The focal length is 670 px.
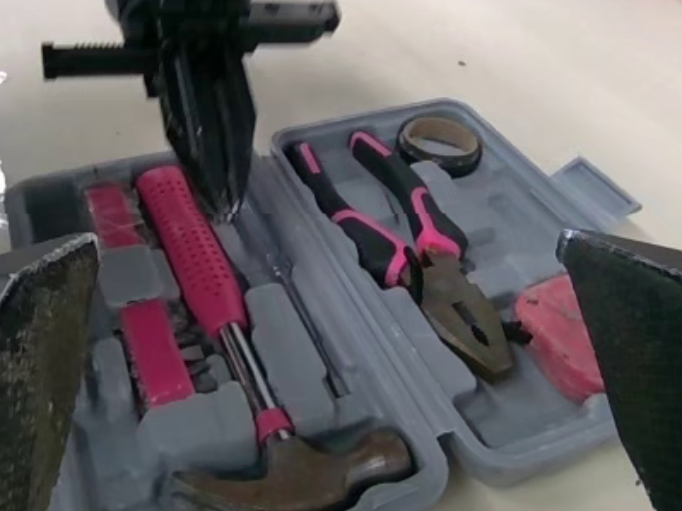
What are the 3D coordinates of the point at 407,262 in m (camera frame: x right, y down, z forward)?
(0.026, 0.002, 0.278)

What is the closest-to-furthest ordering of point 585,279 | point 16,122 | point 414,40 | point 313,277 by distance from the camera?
1. point 585,279
2. point 313,277
3. point 16,122
4. point 414,40

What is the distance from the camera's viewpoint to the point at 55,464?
0.079m

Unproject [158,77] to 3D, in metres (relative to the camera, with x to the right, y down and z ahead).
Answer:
(-0.075, -0.072, 0.259)

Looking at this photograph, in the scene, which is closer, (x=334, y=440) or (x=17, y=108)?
(x=334, y=440)

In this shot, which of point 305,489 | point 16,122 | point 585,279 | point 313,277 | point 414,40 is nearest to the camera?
point 585,279

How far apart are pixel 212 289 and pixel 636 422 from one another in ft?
0.623

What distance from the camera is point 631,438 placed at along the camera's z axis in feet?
0.292

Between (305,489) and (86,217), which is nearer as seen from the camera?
(305,489)

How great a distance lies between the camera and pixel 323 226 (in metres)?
0.286

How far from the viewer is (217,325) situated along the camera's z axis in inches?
9.71

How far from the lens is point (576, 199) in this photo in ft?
1.056

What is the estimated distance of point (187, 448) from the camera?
209 mm

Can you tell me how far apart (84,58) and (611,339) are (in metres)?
0.223

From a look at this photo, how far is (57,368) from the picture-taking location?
7.9cm

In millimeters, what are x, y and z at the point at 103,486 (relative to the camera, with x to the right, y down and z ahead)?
(-75, 73, 205)

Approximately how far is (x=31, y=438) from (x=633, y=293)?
74 mm

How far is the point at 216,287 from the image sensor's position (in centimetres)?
25.7

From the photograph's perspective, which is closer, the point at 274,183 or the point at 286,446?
the point at 286,446

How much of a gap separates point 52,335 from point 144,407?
0.152m

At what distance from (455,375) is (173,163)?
0.520 feet

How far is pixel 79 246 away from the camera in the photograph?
0.088 metres

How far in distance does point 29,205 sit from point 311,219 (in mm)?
125
